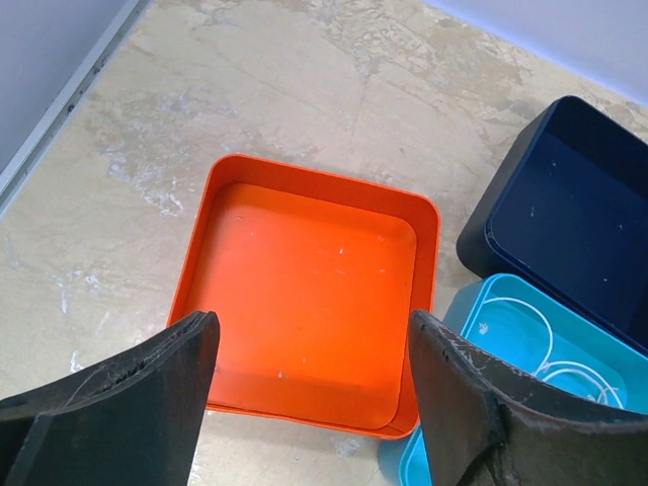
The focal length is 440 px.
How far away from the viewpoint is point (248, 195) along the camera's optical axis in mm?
383

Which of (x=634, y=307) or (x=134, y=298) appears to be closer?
(x=134, y=298)

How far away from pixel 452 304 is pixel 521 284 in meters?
0.065

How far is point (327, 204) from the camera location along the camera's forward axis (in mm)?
392

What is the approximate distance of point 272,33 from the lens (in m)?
0.437

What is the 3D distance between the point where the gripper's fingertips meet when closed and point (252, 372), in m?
0.216

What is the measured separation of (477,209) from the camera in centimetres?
40.4

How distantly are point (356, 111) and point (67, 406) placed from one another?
0.397 metres

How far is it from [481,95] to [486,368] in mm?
427

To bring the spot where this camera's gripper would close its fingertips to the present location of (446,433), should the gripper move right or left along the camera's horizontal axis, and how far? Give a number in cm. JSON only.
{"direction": "right", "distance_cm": 3.3}

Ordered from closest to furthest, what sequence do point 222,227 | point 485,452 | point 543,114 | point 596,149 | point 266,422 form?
point 485,452 → point 266,422 → point 222,227 → point 543,114 → point 596,149

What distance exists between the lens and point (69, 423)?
65mm

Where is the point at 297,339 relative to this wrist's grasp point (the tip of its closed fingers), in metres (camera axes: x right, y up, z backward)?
(-0.018, -0.053, -0.208)

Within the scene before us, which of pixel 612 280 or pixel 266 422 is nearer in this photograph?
pixel 266 422

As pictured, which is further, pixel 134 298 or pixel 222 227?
pixel 222 227

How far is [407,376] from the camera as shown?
0.352m

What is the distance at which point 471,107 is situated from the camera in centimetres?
44.9

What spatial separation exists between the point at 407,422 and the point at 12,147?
0.400 m

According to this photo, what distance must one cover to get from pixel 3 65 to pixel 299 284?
11.67 inches

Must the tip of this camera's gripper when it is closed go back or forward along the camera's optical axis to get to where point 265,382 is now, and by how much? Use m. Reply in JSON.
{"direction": "forward", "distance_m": 0.195}

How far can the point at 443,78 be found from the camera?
0.454 m

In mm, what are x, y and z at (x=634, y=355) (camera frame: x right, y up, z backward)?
(250, -91, -340)

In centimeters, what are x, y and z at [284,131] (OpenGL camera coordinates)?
(-3.7, 10.4, -40.9)

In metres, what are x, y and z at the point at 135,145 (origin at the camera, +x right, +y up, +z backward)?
(-0.165, 0.085, -0.383)

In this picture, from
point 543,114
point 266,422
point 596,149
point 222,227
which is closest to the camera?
point 266,422

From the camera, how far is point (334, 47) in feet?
1.458

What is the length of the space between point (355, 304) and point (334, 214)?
0.270 ft
